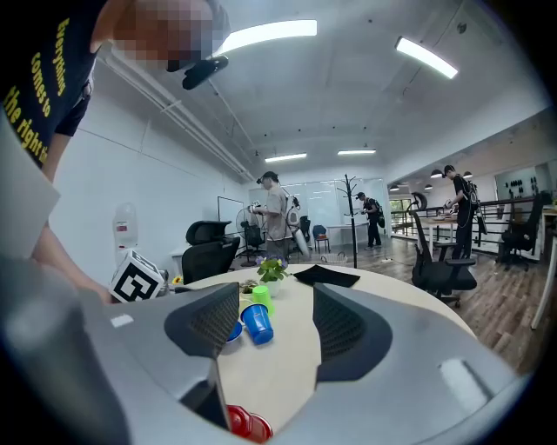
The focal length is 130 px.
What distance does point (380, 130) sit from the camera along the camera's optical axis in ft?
10.415

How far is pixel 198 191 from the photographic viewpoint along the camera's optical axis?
2.524 metres

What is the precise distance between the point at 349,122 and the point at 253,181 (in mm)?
3791

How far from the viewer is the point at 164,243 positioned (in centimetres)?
155.2

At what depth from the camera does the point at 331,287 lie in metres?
0.082

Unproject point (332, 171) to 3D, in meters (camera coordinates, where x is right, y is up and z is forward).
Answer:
(2.044, 1.762, 4.447)

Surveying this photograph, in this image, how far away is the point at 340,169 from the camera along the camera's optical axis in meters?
4.397

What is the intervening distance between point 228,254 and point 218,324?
0.930m

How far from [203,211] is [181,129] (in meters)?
1.778

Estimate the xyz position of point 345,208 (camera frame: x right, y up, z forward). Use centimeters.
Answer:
(240.3, 40.8, 433.4)

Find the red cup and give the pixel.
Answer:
[245, 424]

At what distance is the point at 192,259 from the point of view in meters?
0.599

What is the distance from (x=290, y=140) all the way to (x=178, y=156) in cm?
308.8

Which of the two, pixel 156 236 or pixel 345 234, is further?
pixel 345 234

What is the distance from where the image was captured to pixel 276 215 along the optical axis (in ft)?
5.080

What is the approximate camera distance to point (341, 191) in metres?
4.379

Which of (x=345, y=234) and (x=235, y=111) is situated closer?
(x=235, y=111)

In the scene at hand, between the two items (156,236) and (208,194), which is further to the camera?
(208,194)
